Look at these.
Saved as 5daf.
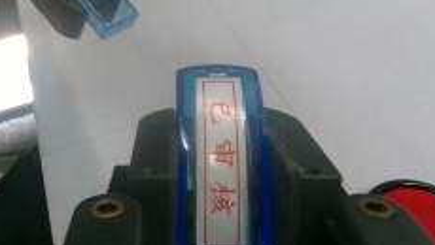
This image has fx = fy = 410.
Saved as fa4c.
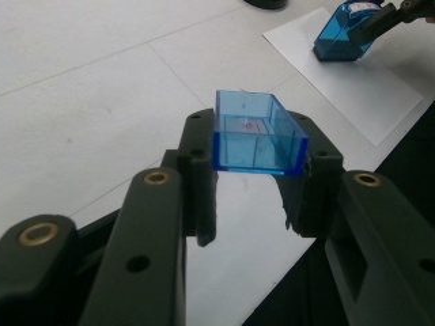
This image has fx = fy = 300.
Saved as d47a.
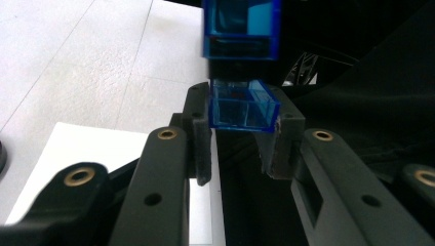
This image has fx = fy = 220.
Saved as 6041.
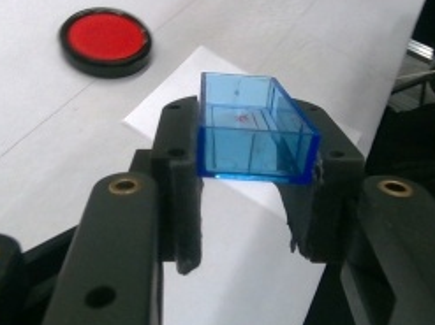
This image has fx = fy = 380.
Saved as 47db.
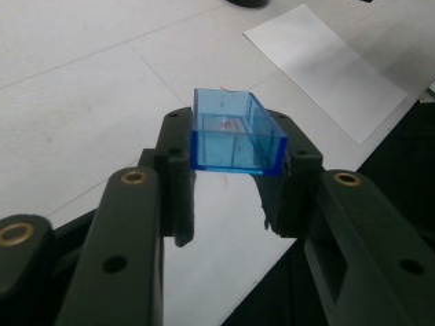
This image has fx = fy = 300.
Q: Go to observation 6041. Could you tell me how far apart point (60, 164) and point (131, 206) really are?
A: Roughly 7.0 inches
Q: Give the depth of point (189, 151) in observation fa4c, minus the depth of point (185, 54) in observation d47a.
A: -10.2 inches
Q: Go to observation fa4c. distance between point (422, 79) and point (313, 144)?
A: Roughly 12.4 inches
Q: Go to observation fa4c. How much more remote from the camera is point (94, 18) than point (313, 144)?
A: Roughly 5.7 inches
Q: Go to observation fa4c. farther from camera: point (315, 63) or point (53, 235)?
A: Point (315, 63)
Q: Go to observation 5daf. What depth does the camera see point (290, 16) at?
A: Roughly 16.6 inches
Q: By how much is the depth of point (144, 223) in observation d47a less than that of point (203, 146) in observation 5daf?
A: 1.8 inches
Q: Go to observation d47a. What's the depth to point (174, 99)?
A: Roughly 11.0 inches
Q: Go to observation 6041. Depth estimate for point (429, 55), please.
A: Roughly 54.3 inches
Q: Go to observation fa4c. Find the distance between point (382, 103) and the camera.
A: Roughly 11.2 inches
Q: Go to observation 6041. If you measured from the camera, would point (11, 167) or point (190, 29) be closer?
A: Point (11, 167)
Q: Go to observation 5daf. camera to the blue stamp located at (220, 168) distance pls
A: Roughly 3.6 inches
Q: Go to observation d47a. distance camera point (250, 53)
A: Roughly 2.7 inches
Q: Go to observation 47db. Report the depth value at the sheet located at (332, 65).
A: Roughly 12.0 inches
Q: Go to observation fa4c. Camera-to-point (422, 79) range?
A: Roughly 12.7 inches
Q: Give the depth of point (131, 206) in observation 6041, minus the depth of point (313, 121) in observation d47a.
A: -9.4 inches
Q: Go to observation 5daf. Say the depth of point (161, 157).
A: Roughly 3.3 inches
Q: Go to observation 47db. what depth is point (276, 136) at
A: Roughly 3.6 inches
